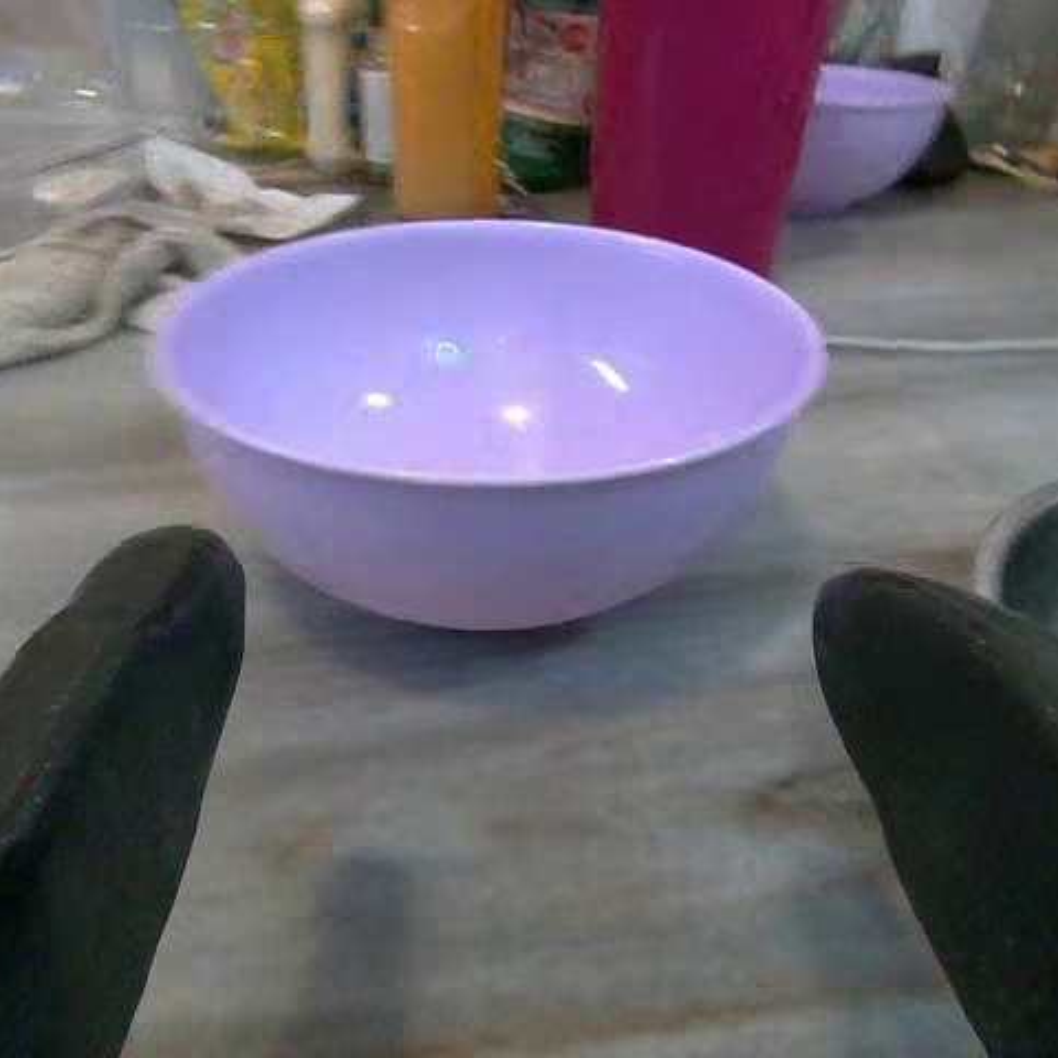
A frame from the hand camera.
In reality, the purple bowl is 105 mm wide.
